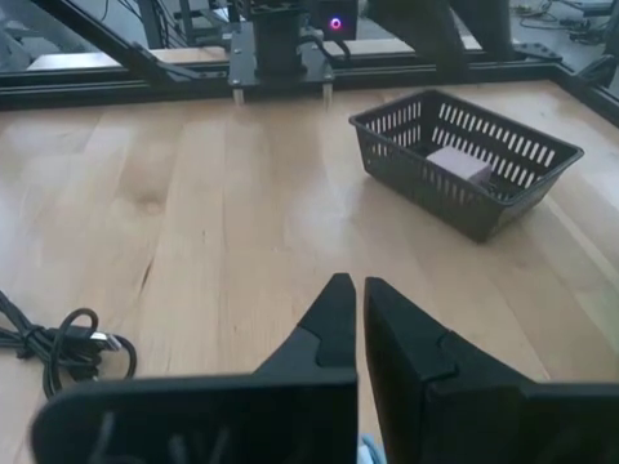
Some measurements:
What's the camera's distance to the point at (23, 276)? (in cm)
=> 30.0 centimetres
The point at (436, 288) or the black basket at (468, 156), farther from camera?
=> the black basket at (468, 156)
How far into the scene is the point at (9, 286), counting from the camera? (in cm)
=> 29.3 centimetres
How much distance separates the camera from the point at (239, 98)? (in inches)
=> 19.5 inches
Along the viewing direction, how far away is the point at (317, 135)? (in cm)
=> 44.3 centimetres
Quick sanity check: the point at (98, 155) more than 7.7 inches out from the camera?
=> yep
